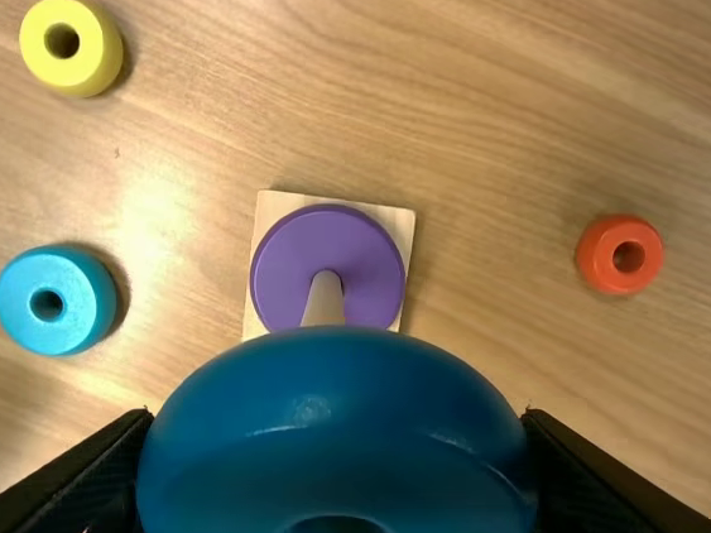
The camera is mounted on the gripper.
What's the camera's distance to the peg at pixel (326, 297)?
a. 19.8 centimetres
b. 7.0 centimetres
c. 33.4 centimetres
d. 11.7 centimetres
a
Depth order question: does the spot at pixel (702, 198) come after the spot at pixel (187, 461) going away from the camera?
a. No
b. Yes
b
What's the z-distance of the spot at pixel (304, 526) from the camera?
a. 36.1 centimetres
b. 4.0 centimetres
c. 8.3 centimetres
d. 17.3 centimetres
c
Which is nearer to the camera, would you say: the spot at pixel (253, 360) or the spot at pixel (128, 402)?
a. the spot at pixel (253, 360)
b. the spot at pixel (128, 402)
a
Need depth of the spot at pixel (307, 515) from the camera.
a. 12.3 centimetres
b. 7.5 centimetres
b
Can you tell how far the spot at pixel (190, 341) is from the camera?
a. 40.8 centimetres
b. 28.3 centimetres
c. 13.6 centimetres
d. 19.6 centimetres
b
